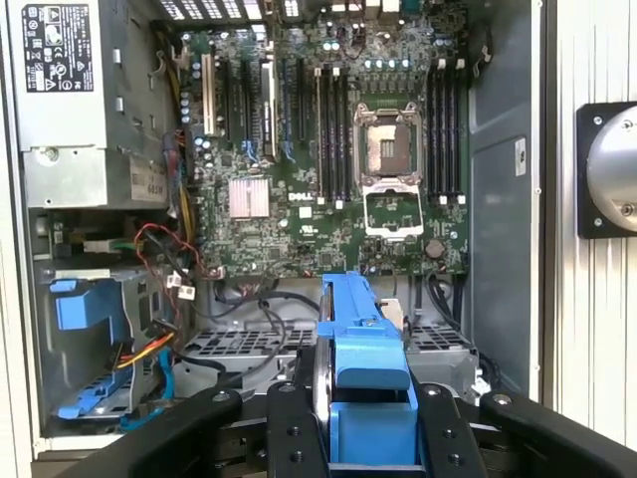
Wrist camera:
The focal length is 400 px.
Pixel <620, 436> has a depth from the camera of 48 centimetres.
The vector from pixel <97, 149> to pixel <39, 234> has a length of 9 centimetres.
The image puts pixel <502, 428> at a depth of 11 centimetres.
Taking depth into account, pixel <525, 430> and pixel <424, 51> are 43 centimetres apart.
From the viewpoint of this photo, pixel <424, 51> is 44 centimetres away.
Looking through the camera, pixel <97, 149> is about 30 centimetres away.
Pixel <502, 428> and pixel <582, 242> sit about 47 centimetres from each other.
